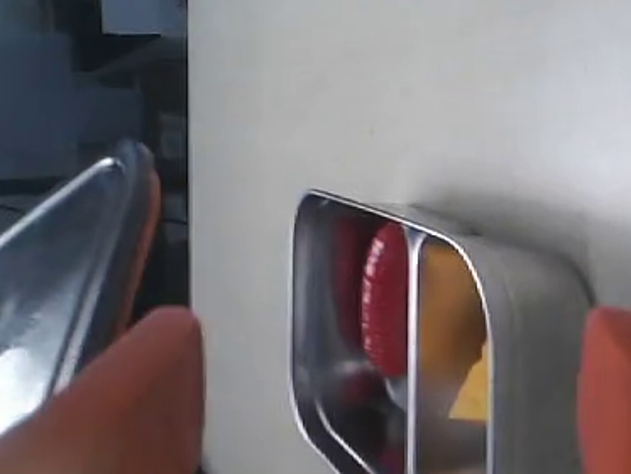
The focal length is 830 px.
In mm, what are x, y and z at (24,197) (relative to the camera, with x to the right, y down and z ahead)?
(-554, -81, 1677)

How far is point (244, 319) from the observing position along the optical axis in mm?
834

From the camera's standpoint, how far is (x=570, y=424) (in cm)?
35.1

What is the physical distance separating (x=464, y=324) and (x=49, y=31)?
1921 millimetres

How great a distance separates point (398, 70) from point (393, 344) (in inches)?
6.54

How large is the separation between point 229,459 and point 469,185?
1.819ft

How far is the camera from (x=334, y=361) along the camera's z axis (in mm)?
529

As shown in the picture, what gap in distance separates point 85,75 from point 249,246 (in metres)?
1.396

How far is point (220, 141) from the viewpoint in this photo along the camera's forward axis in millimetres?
891

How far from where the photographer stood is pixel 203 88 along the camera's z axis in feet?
3.106

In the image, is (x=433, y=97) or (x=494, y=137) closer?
(x=494, y=137)

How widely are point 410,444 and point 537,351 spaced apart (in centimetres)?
10.9

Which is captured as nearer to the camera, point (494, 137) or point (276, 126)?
point (494, 137)

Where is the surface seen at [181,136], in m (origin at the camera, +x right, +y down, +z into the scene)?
(-0.312, -0.237, 1.984)

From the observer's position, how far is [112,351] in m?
0.104

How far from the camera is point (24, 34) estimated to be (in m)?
2.057

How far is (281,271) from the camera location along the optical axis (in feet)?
2.385

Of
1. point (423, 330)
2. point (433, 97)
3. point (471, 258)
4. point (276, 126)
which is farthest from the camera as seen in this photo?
point (276, 126)

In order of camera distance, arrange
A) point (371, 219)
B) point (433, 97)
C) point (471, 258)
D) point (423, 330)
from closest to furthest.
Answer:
point (471, 258) < point (423, 330) < point (433, 97) < point (371, 219)

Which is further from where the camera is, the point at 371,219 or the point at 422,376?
the point at 371,219

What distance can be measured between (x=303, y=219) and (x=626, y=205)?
0.221m

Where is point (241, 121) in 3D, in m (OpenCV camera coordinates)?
(-0.073, -0.113, 0.817)

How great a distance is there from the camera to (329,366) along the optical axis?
0.529m
